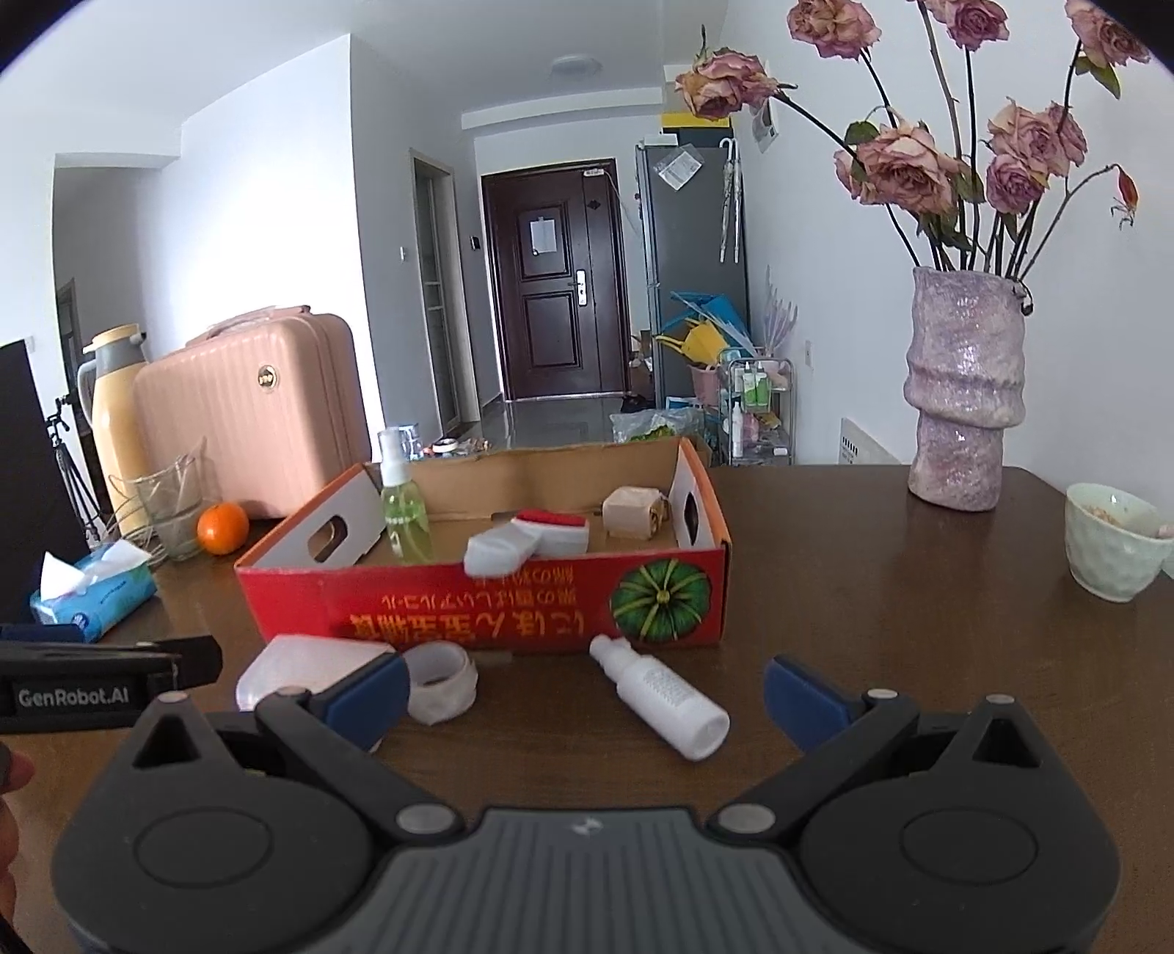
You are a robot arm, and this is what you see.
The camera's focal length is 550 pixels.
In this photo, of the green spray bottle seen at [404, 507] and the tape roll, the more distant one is the green spray bottle.
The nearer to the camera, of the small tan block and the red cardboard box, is the red cardboard box.
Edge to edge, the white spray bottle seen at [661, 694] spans 0.029 m.
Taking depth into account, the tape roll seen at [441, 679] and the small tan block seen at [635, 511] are 0.224 m apart.
